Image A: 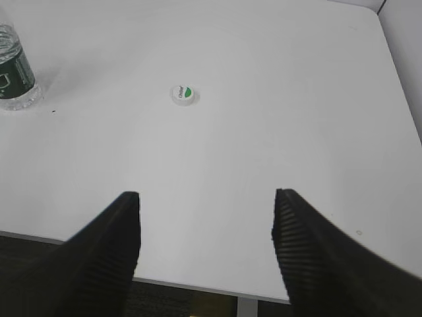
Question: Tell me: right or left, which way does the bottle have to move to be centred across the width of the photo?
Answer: right

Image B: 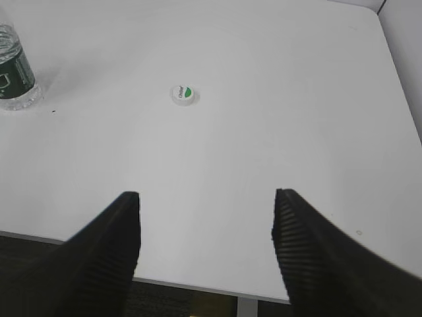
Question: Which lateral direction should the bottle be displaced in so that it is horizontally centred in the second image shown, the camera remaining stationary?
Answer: right

